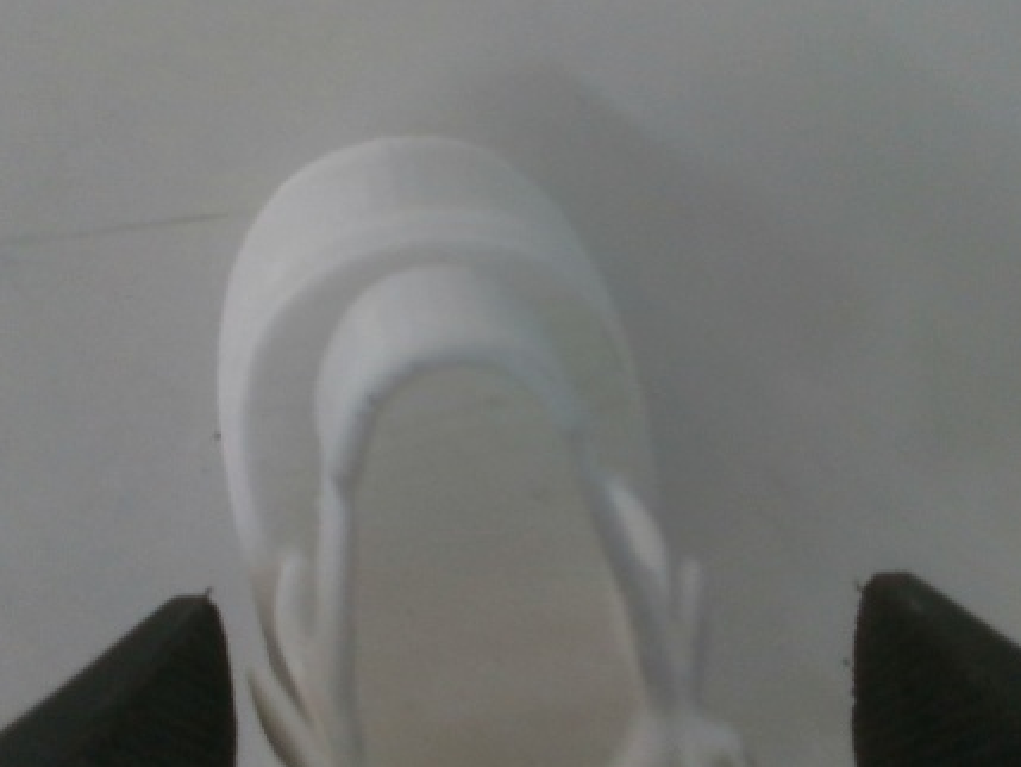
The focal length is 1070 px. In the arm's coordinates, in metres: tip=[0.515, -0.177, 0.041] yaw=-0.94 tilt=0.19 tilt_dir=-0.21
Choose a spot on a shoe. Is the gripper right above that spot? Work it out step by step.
Shoe: pixel (446, 437)
Where the gripper would land: (543, 609)
Gap right in the image: about -0.010 m
Gap up in the image: about 0.021 m
Image right, in the arm's axes = (cos(yaw), sin(yaw)) = (cos(-0.94), sin(-0.94)) = (0.590, -0.808)
Image up, in the arm's axes = (-sin(yaw), cos(yaw)) = (0.808, 0.590)
Move = gap right * image right + gap up * image up = -0.010 * (0.590, -0.808) + 0.021 * (0.808, 0.590) = (0.011, 0.020) m
Target = tip + move = (0.515, -0.177) + (0.011, 0.020) = (0.526, -0.157) m
Distance to move = sqrt(0.011^2 + 0.020^2) = 0.023 m
Lined up (within 0.02 m)? 0.023 >= 0.02, so no
